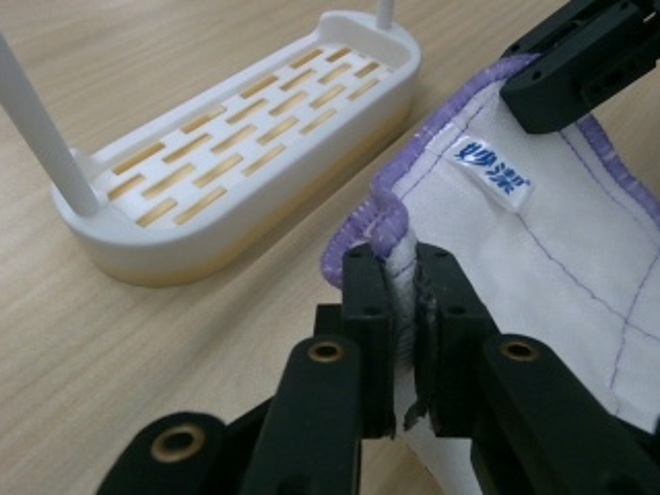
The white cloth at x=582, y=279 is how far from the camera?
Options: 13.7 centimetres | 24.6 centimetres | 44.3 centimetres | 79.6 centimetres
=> 13.7 centimetres
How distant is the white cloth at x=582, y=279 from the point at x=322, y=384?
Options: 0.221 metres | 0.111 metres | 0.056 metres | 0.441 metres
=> 0.111 metres
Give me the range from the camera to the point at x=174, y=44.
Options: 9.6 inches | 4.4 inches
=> 9.6 inches
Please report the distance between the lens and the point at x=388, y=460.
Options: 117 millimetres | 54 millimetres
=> 117 millimetres
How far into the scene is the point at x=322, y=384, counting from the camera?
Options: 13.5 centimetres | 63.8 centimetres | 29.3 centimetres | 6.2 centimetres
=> 6.2 centimetres
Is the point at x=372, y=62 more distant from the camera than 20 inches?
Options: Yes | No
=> No
